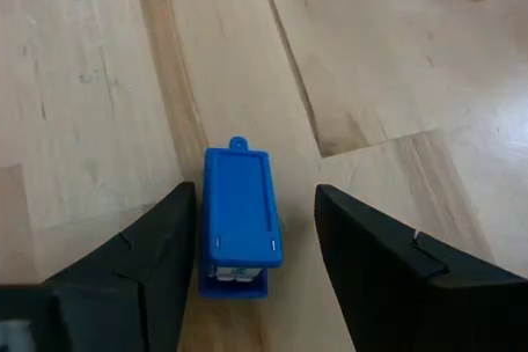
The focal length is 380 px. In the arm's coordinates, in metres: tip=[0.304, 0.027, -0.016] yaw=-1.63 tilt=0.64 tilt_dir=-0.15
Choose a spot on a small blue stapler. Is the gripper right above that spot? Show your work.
Small blue stapler: at (236, 219)
Where the gripper would land: (265, 207)
Error right in the image ≈ -0.010 m
Error up in the image ≈ -0.005 m
Image right, in the arm's axes = (cos(yaw), sin(yaw)) = (cos(-1.63), sin(-1.63)) = (-0.059, -0.998)
Image up, in the arm's axes = (-sin(yaw), cos(yaw)) = (0.998, -0.059)
Move = error right * image right + error up * image up = -0.010 * (-0.059, -0.998) + (-0.005) * (0.998, -0.059) = (-0.004, 0.010) m
Target = tip + move = (0.304, 0.027) + (-0.004, 0.010) = (0.300, 0.037) m
Length of the move = sqrt((-0.004)^2 + 0.010^2) = 0.011 m
Lined up (within 0.02 m)? 0.011 < 0.02, so yes
